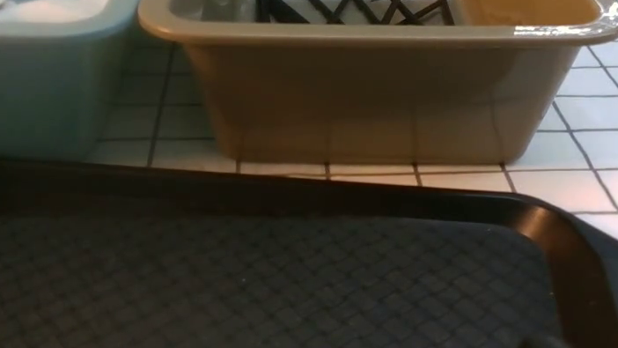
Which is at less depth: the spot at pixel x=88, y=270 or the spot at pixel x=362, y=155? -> the spot at pixel x=88, y=270
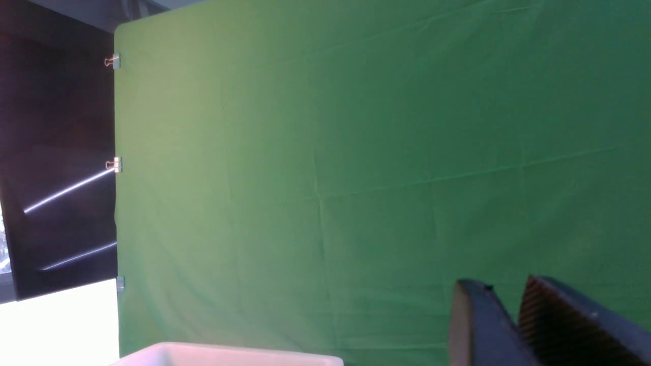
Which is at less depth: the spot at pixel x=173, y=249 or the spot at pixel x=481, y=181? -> the spot at pixel x=481, y=181
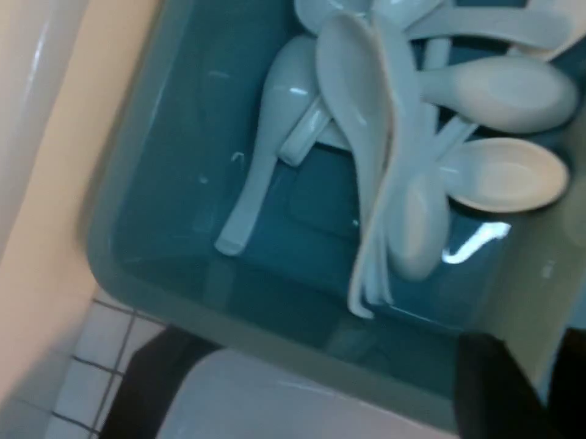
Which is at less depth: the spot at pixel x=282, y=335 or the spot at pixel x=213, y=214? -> the spot at pixel x=282, y=335
